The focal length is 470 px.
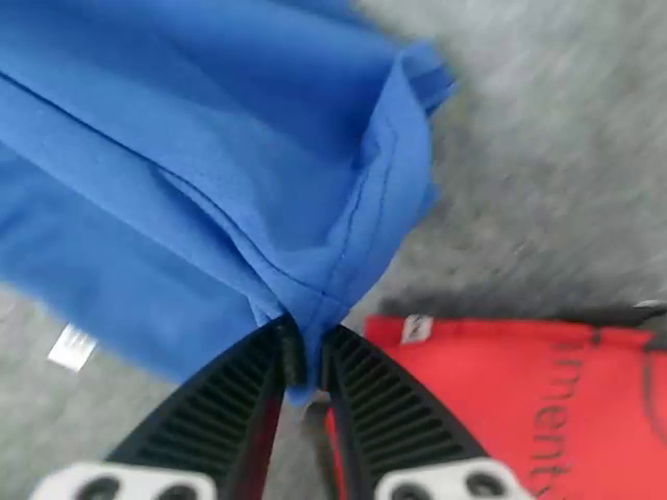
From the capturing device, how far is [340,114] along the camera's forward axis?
7.09 inches

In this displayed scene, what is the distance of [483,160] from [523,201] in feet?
0.088

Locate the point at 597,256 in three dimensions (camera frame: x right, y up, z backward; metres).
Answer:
(0.118, -0.003, -0.220)

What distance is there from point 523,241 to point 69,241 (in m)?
0.192

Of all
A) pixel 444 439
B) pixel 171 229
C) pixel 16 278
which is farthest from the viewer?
pixel 16 278

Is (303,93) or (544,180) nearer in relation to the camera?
(303,93)

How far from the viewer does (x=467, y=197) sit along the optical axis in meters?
0.205

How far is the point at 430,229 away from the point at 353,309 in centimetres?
5.1

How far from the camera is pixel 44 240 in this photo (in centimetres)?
18.6

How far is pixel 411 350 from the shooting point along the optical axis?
180 mm

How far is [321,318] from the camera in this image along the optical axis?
135 mm

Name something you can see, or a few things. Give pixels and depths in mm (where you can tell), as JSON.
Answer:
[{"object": "red shirt", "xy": [521, 386], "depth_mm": 181}, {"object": "small white label", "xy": [72, 347], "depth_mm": 211}, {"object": "blue shirt", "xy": [210, 156]}]

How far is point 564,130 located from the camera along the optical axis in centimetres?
20.1

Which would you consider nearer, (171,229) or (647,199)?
(171,229)

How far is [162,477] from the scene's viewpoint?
0.071m

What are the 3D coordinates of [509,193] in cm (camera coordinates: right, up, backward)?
(7.3, 2.5, -20.7)

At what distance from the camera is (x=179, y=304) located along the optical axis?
0.196 m

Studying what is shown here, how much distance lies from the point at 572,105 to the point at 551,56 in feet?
0.073
